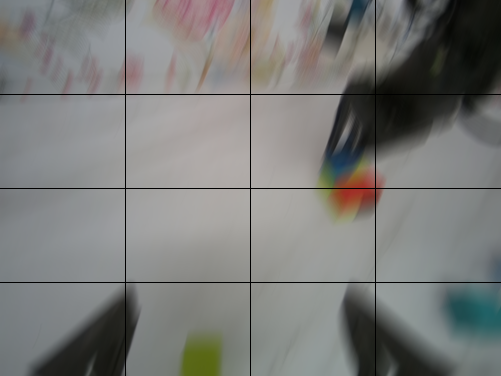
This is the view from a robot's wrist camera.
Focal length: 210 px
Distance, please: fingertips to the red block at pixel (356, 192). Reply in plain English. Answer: Distance from the fingertips to the red block at pixel (356, 192): 24.6 centimeters.
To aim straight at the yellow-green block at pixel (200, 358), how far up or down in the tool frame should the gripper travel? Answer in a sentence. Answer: On the wrist cam picture, the yellow-green block at pixel (200, 358) is away from where the fingers aim, vertically, by 10.5 centimeters down.
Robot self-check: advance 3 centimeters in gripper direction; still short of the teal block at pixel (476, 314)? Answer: Yes.
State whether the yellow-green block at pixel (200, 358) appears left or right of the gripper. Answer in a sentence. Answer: Relative to the gripper, the yellow-green block at pixel (200, 358) is on the left.
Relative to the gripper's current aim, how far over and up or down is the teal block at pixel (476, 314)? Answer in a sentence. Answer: For the TCP to aim directly at the teal block at pixel (476, 314), the required in-plane correction is 22.3 centimeters to the right and 10.4 centimeters down.
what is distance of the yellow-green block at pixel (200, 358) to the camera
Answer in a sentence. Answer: Seen from the camera, the yellow-green block at pixel (200, 358) lies at a depth of 16.8 centimeters.
